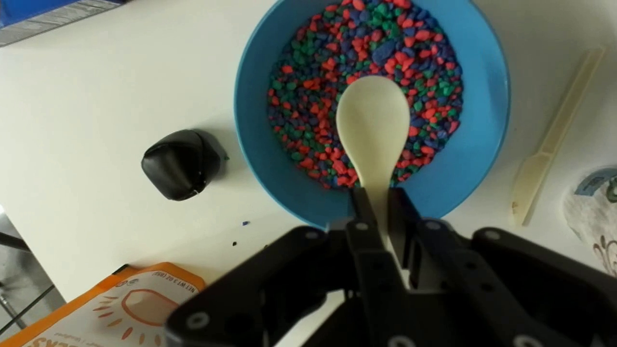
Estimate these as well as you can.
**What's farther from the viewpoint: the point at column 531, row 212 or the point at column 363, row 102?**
That would be the point at column 531, row 212.

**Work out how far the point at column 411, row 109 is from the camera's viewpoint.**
It's 25cm away.

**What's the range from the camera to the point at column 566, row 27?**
The camera is 25cm from the point at column 566, row 27.

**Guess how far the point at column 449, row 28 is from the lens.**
It's 23cm away.

